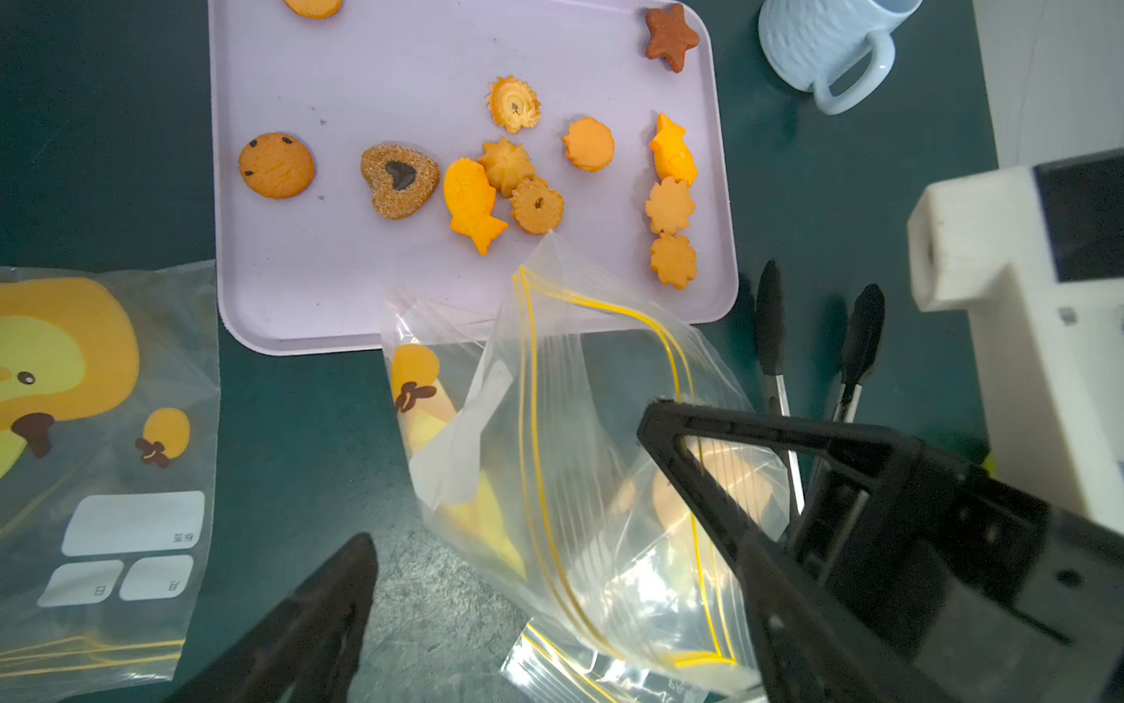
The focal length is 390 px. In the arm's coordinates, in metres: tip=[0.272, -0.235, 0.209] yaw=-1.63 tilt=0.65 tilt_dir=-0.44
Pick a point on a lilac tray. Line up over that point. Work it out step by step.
Lilac tray: at (365, 91)
Where the gripper would land: (482, 449)
Gap right in the picture ≈ -0.089 m
Gap up in the picture ≈ 0.237 m
Picture right, in the arm's axes = (cos(yaw), sin(yaw)) = (cos(-1.63), sin(-1.63)) = (-0.059, -0.998)
Picture up, in the arm's axes = (-sin(yaw), cos(yaw)) = (0.998, -0.059)
Move = gap right * picture right + gap up * picture up = -0.089 * (-0.059, -0.998) + 0.237 * (0.998, -0.059) = (0.242, 0.075) m
Target = tip + move = (0.272, -0.235) + (0.242, 0.075) = (0.514, -0.160) m
Length of the move = sqrt(0.242^2 + 0.075^2) = 0.253 m
Already lined up (within 0.02 m)? 0.253 >= 0.02, so no
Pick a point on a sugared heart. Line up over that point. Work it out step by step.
Sugared heart: at (398, 180)
Where the gripper would land: (482, 449)
Gap right in the picture ≈ -0.062 m
Gap up in the picture ≈ 0.175 m
Picture right, in the arm's axes = (cos(yaw), sin(yaw)) = (cos(-1.63), sin(-1.63)) = (-0.059, -0.998)
Picture up, in the arm's axes = (-sin(yaw), cos(yaw)) = (0.998, -0.059)
Move = gap right * picture right + gap up * picture up = -0.062 * (-0.059, -0.998) + 0.175 * (0.998, -0.059) = (0.178, 0.052) m
Target = tip + move = (0.272, -0.235) + (0.178, 0.052) = (0.450, -0.183) m
Length of the move = sqrt(0.178^2 + 0.052^2) = 0.185 m
Already lined up (within 0.02 m)? 0.185 >= 0.02, so no
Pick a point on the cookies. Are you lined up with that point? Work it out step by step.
Cookies: at (504, 164)
Where the gripper would land: (482, 449)
Gap right in the picture ≈ 0.010 m
Gap up in the picture ≈ 0.194 m
Picture right, in the arm's axes = (cos(yaw), sin(yaw)) = (cos(-1.63), sin(-1.63)) = (-0.059, -0.998)
Picture up, in the arm's axes = (-sin(yaw), cos(yaw)) = (0.998, -0.059)
Move = gap right * picture right + gap up * picture up = 0.010 * (-0.059, -0.998) + 0.194 * (0.998, -0.059) = (0.193, -0.021) m
Target = tip + move = (0.272, -0.235) + (0.193, -0.021) = (0.465, -0.256) m
Length of the move = sqrt(0.193^2 + (-0.021)^2) = 0.194 m
Lined up (within 0.02 m)? 0.194 >= 0.02, so no
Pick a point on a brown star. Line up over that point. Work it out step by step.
Brown star: at (671, 36)
Where the gripper would land: (482, 449)
Gap right in the picture ≈ 0.149 m
Gap up in the picture ≈ 0.319 m
Picture right, in the arm's axes = (cos(yaw), sin(yaw)) = (cos(-1.63), sin(-1.63)) = (-0.059, -0.998)
Picture up, in the arm's axes = (-sin(yaw), cos(yaw)) = (0.998, -0.059)
Move = gap right * picture right + gap up * picture up = 0.149 * (-0.059, -0.998) + 0.319 * (0.998, -0.059) = (0.310, -0.168) m
Target = tip + move = (0.272, -0.235) + (0.310, -0.168) = (0.582, -0.403) m
Length of the move = sqrt(0.310^2 + (-0.168)^2) = 0.353 m
Already lined up (within 0.02 m)? 0.353 >= 0.02, so no
